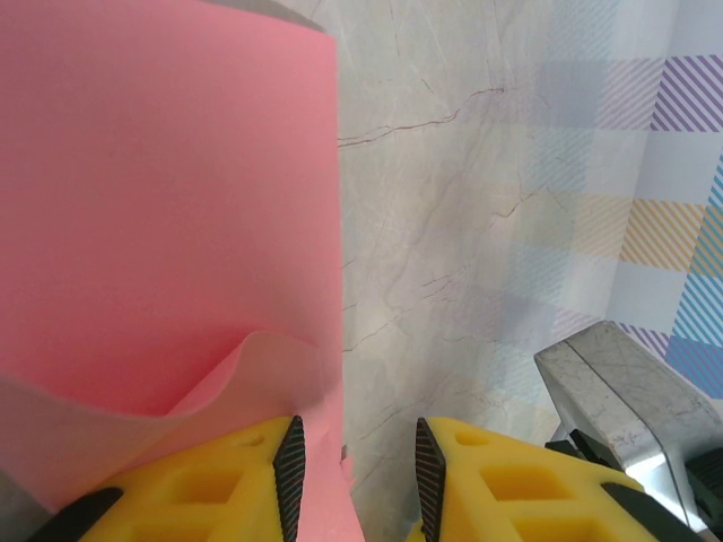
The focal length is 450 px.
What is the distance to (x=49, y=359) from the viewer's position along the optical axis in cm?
5.7

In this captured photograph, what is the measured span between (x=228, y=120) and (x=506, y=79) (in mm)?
120

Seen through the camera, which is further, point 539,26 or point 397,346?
point 539,26

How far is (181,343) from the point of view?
0.07 meters

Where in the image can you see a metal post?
(616, 390)

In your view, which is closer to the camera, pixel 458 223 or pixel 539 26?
pixel 458 223

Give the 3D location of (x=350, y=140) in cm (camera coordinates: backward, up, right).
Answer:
(-9.5, 2.8, -0.1)

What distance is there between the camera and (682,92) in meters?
0.54

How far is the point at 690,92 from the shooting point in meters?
0.54

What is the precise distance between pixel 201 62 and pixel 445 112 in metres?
0.08

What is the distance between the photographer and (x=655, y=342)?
1.974ft

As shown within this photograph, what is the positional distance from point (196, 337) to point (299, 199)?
0.03 m

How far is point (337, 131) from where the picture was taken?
9.1cm

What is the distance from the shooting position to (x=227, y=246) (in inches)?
2.97

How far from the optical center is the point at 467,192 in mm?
148

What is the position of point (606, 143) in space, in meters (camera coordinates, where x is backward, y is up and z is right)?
(-0.324, 0.095, 0.185)

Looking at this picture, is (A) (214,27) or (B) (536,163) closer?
(A) (214,27)
